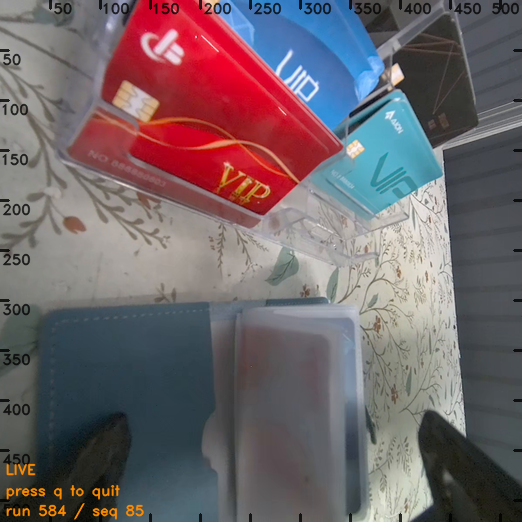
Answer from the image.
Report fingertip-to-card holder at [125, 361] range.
roughly 5.5 cm
